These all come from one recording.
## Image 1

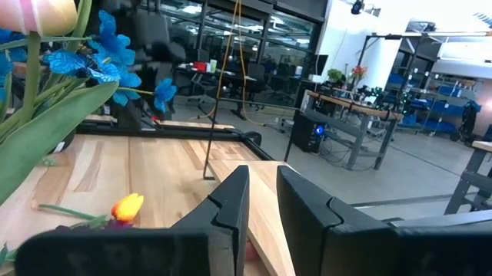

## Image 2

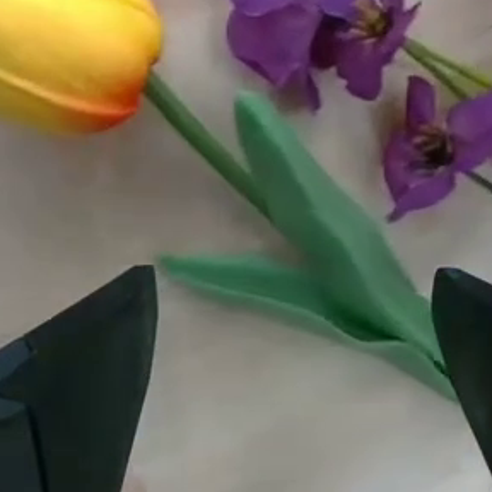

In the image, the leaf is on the right.
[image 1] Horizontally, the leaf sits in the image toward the left.
